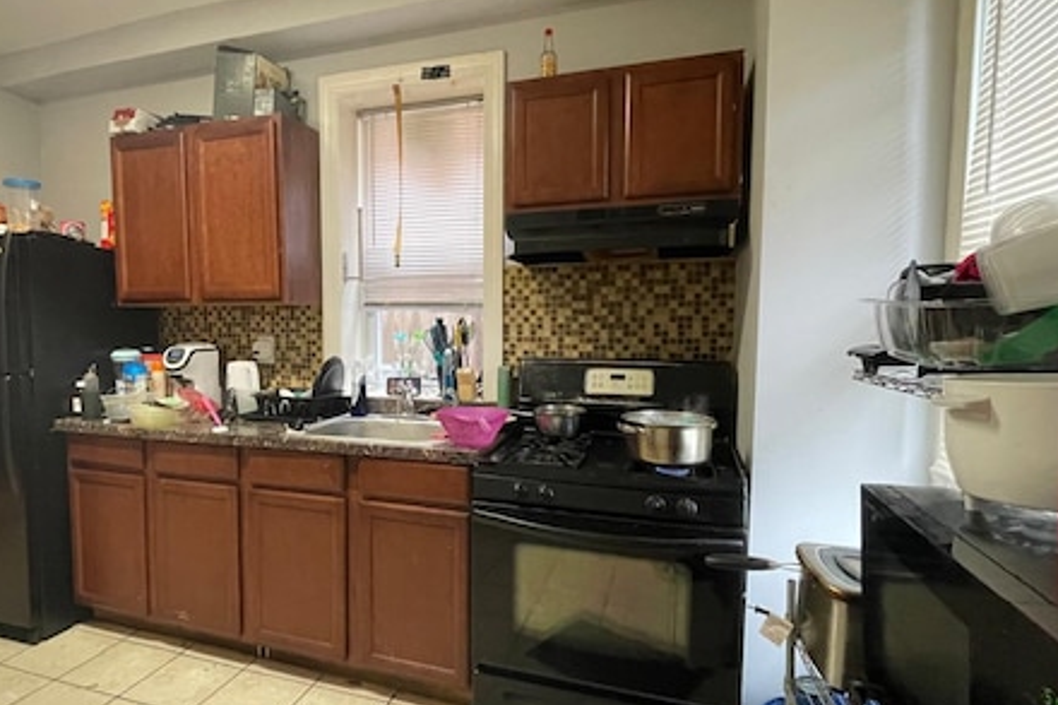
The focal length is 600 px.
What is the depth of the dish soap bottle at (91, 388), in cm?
255.3
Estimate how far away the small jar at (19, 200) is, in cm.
278.8
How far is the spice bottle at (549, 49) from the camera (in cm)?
214.8
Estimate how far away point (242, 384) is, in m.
2.717
